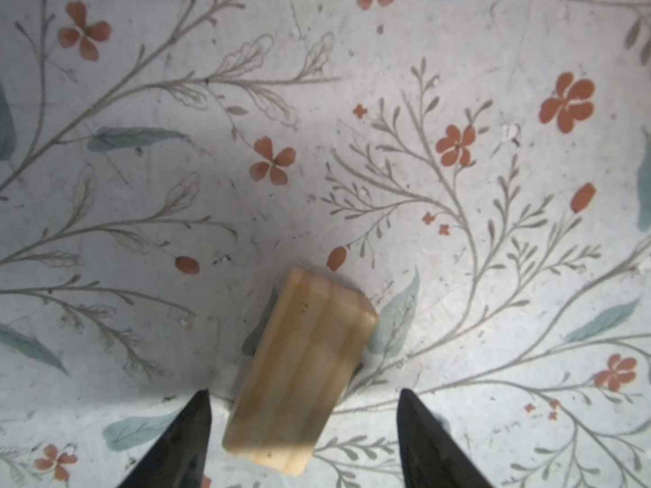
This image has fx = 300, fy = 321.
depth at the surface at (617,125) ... 0.103 m
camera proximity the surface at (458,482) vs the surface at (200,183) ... The surface at (458,482)
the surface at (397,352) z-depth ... 0.114 m
